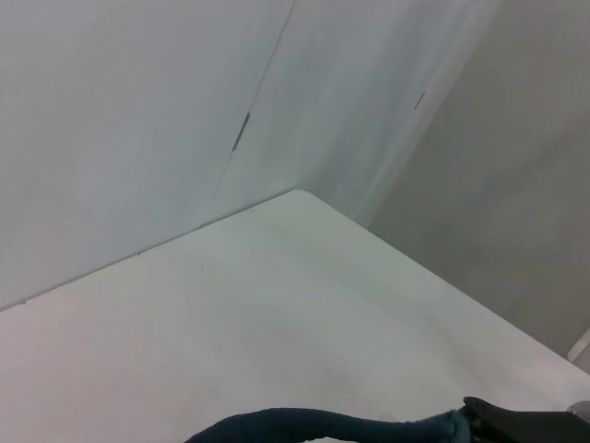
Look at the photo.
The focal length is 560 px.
Please tell me the depth of the surface at (494, 220) as seen from the camera. [inches] Round it. The camera sees the surface at (494, 220) at a depth of 63in.
depth of the surface at (374, 118)
[inches] Round it. In camera coordinates, the surface at (374, 118) has a depth of 39in.
Q: distance between the surface at (399, 314) and the surface at (435, 278), in inches? Round it. The straight-line distance between the surface at (399, 314) and the surface at (435, 278) is 5in.
